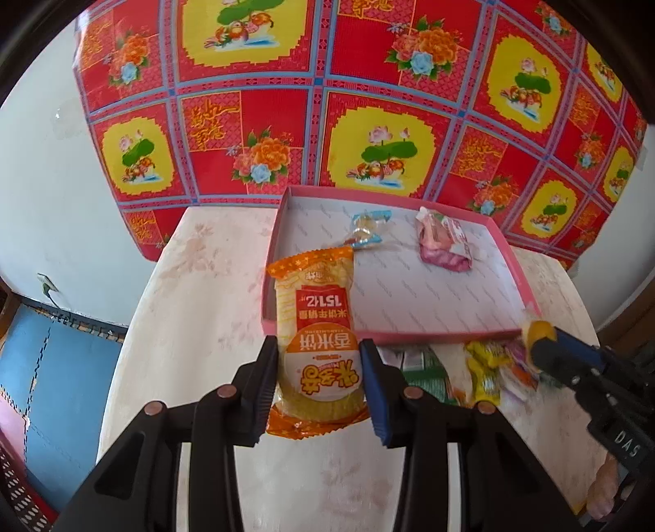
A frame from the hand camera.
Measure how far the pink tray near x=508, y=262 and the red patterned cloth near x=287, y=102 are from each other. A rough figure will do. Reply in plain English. ~313 millimetres
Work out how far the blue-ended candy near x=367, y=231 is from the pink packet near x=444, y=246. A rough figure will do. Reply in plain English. approx 84 millimetres
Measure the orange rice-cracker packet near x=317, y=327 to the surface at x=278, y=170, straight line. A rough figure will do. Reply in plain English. It's about 209 millimetres.
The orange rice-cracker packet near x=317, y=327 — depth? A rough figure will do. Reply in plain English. 113 millimetres, roughly.
